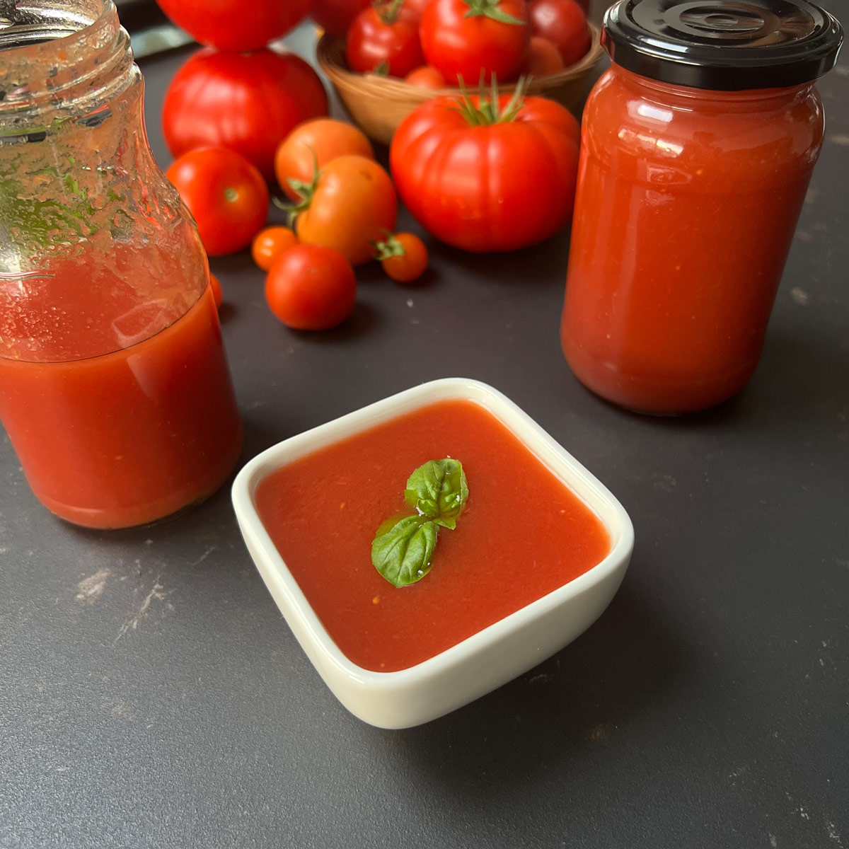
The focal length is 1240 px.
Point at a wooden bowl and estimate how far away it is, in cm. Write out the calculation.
Location: (403, 97)
Edges: (337, 93), (591, 80)
Apparent size = sqrt((591 - 337)^2 + (93 - 80)^2) = 254 px
True size ≈ 11.7 cm
Depth = focal length * true size / apparent size = 1240 * 11.7 / 254 = 57.1 cm
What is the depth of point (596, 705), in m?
0.385
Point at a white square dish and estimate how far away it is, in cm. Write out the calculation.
Location: (487, 642)
Edges: (256, 564), (620, 581)
Apparent size = sqrt((620 - 256)^2 + (581 - 564)^2) = 364 px
True size ≈ 10.7 cm
Depth = focal length * true size / apparent size = 1240 * 10.7 / 364 = 36.5 cm
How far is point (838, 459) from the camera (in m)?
0.450
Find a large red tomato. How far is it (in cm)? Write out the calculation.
Location: (488, 170)
Edges: (391, 165), (576, 175)
Apparent size = sqrt((576 - 391)^2 + (175 - 165)^2) = 185 px
True size ≈ 7.7 cm
Depth = focal length * true size / apparent size = 1240 * 7.7 / 185 = 51.6 cm
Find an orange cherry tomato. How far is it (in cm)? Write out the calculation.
Location: (347, 208)
Edges: (284, 255), (379, 165)
Apparent size = sqrt((379 - 284)^2 + (255 - 165)^2) = 131 px
True size ≈ 5.5 cm
Depth = focal length * true size / apparent size = 1240 * 5.5 / 131 = 52.1 cm
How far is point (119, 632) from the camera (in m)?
0.407
